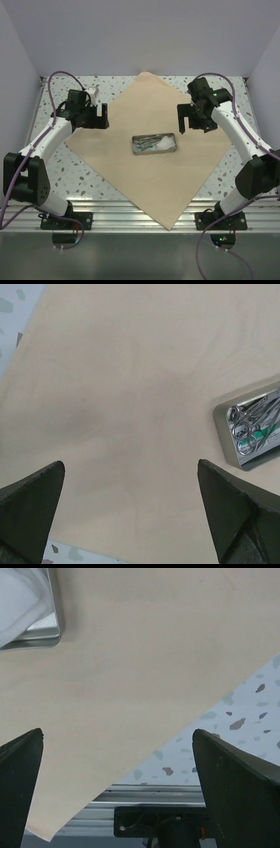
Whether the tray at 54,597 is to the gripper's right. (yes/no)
No.
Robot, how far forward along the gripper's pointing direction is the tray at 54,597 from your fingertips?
Roughly 14.8 cm.
